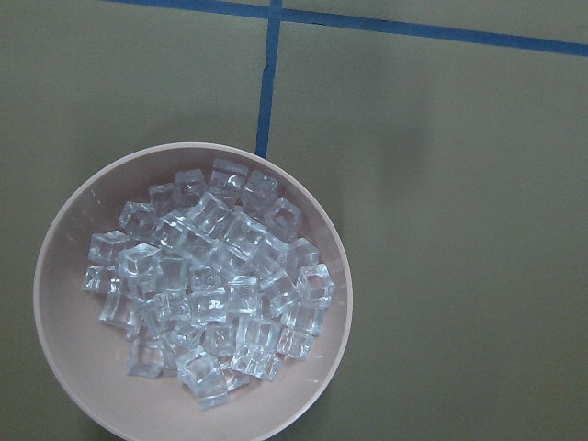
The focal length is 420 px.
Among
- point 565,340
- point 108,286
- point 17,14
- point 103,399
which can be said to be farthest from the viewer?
point 565,340

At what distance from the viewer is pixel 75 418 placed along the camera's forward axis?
1.210 feet

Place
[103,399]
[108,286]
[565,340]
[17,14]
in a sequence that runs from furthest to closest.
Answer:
[565,340], [17,14], [108,286], [103,399]

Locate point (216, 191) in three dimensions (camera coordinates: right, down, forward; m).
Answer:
(-0.056, -0.020, 0.302)

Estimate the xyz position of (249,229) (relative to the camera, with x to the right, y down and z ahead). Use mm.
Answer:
(-33, 7, 303)

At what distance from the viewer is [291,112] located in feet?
1.17

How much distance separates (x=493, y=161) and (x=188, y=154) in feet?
0.84

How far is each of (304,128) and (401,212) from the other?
0.360ft

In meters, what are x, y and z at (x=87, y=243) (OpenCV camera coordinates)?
(-0.148, 0.017, 0.303)

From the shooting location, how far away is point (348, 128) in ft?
1.18

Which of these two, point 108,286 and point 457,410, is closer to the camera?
point 108,286

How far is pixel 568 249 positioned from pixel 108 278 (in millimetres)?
381

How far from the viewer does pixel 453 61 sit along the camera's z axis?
358 millimetres

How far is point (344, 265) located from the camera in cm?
27.1

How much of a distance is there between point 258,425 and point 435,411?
0.17 m

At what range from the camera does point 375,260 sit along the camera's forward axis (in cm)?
36.7

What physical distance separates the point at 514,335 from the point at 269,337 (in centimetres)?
22.1

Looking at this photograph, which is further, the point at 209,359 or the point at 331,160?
the point at 331,160

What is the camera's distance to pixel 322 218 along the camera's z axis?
27.2 centimetres

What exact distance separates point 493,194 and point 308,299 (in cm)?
18.9

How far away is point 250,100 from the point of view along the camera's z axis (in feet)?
1.17

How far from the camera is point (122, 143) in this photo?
1.168 ft
